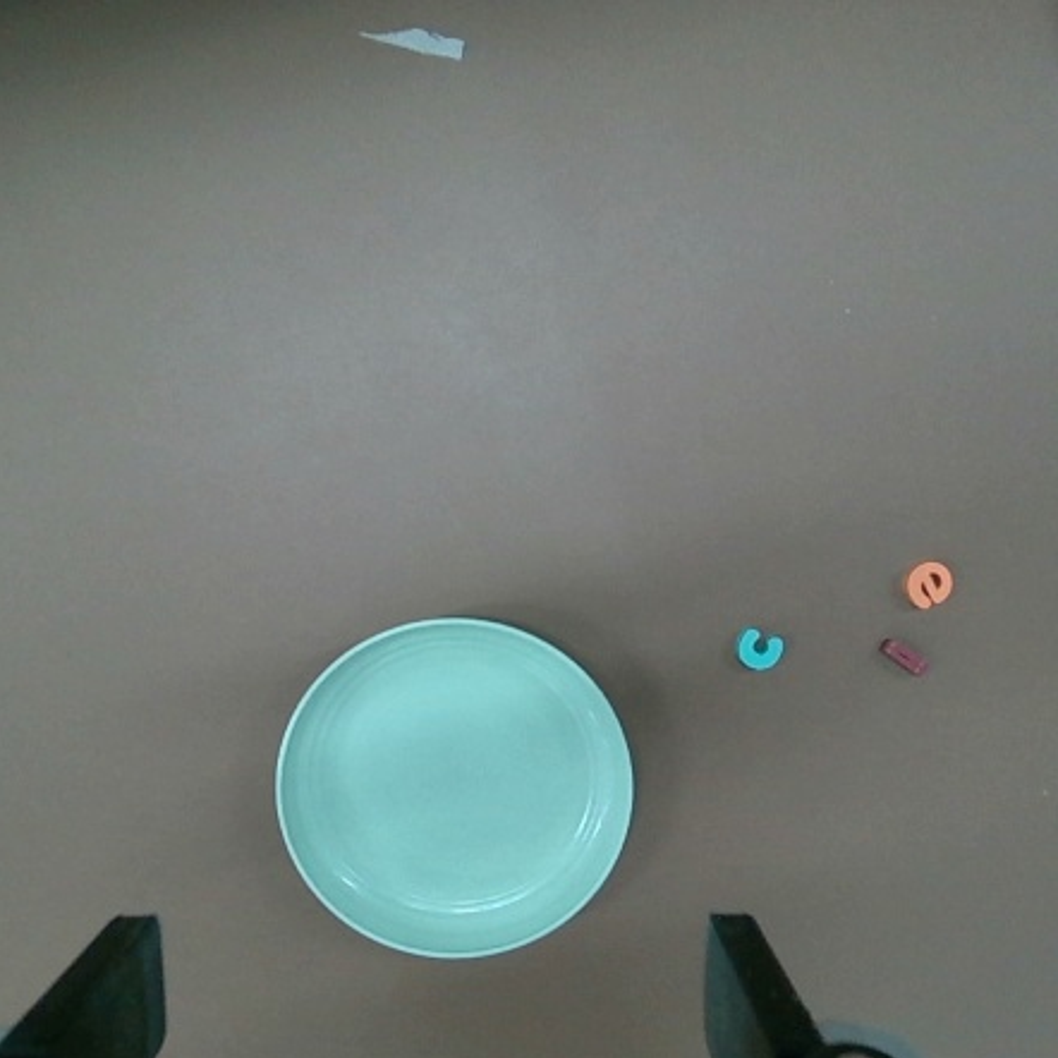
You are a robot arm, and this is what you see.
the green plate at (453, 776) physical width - 196 mm.
